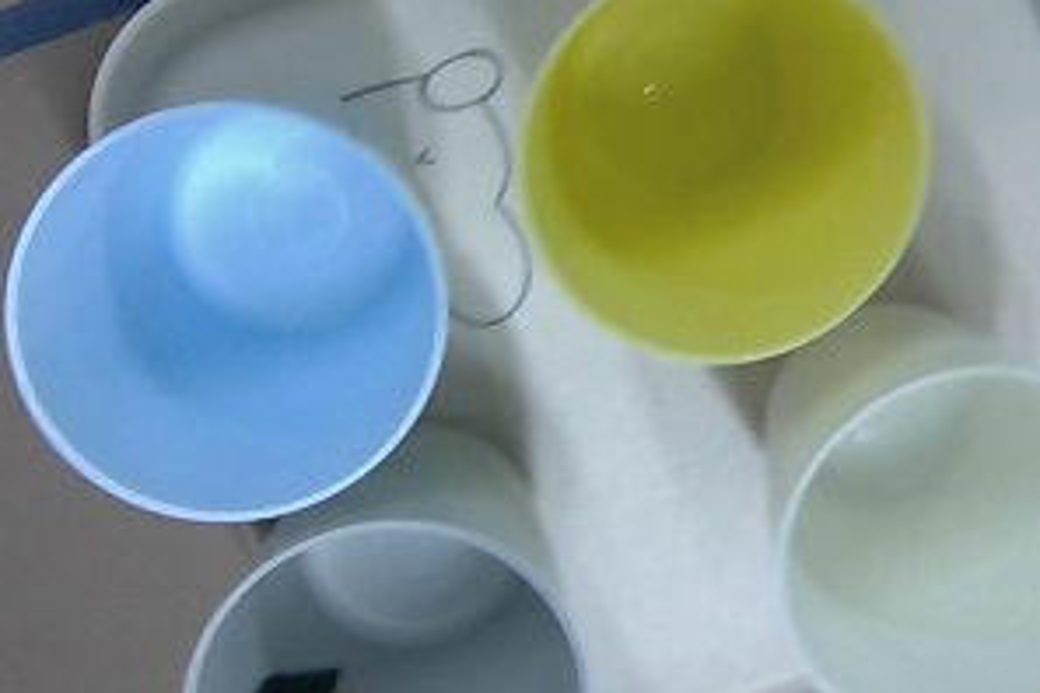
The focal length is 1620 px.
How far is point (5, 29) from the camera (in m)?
0.355
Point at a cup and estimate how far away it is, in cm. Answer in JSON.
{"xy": [229, 309], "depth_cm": 36.6}
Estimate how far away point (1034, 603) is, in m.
0.334
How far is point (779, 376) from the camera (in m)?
0.378
